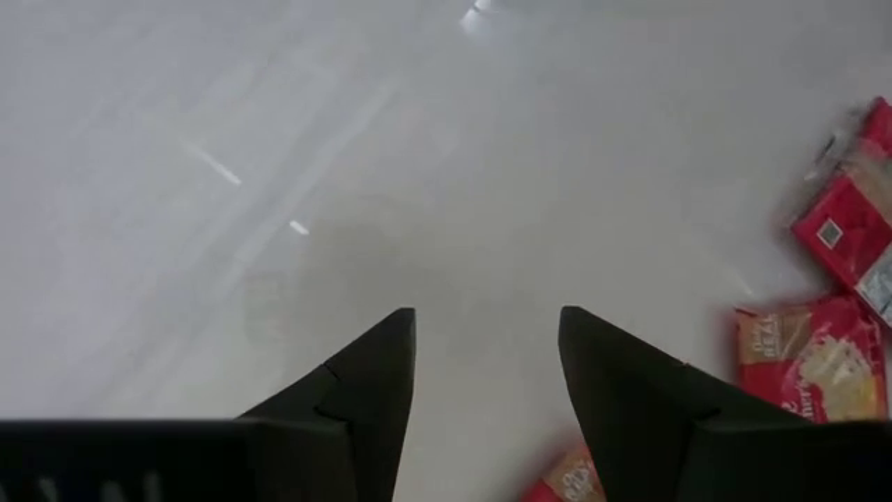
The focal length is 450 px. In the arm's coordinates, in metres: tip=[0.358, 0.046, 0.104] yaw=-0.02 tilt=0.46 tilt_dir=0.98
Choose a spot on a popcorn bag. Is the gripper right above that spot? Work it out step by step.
Popcorn bag: at (810, 349)
Where the gripper would land: (413, 304)
Offset right in the picture ~ 0.217 m
Offset up in the picture ~ -0.028 m
Picture right, in the arm's axes = (cos(yaw), sin(yaw)) = (cos(-0.02), sin(-0.02)) = (1.000, -0.020)
Picture up, in the arm's axes = (-sin(yaw), cos(yaw)) = (0.020, 1.000)
Move = offset right * picture right + offset up * picture up = 0.217 * (1.000, -0.020) + (-0.028) * (0.020, 1.000) = (0.216, -0.032) m
New position = tip + move = (0.358, 0.046) + (0.216, -0.032) = (0.574, 0.014) m
Length of the move = sqrt(0.216**2 + (-0.032)**2) = 0.218 m
Lined up (within 0.02 m)? 0.218 >= 0.02, so no
